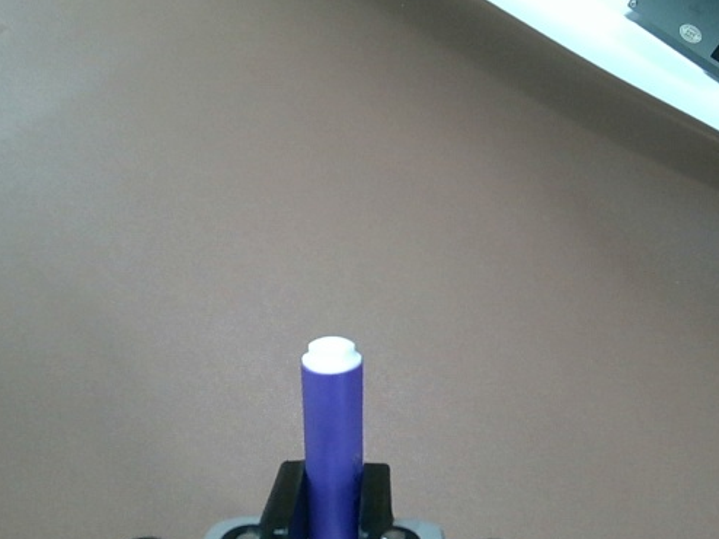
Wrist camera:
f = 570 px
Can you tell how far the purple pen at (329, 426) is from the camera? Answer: approximately 0.138 m
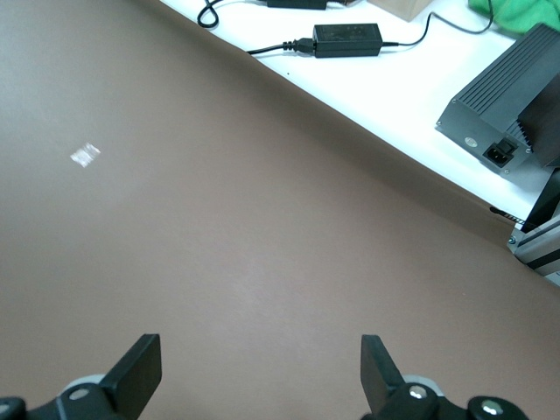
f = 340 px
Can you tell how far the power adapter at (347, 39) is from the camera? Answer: approximately 0.525 m
